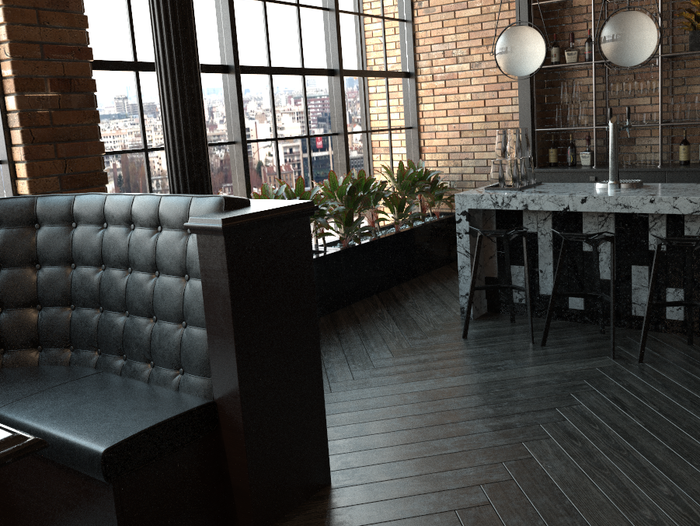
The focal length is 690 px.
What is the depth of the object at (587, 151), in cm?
638.1
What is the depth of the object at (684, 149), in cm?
592.8
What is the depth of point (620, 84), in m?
6.160
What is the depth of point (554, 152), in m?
6.548
